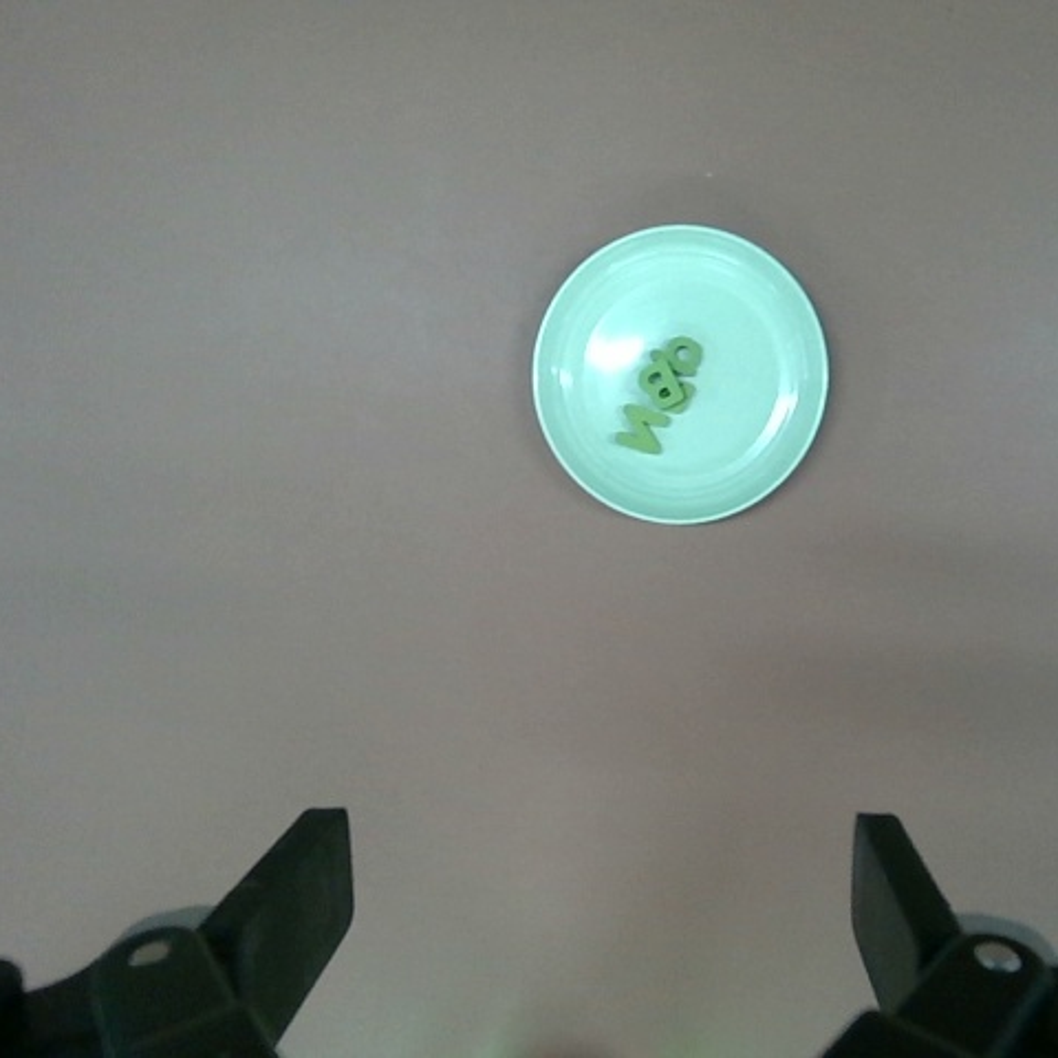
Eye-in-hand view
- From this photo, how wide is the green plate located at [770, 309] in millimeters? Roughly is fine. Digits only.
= 202
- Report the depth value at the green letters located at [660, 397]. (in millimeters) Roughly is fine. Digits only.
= 591
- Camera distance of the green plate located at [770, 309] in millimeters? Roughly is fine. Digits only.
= 583
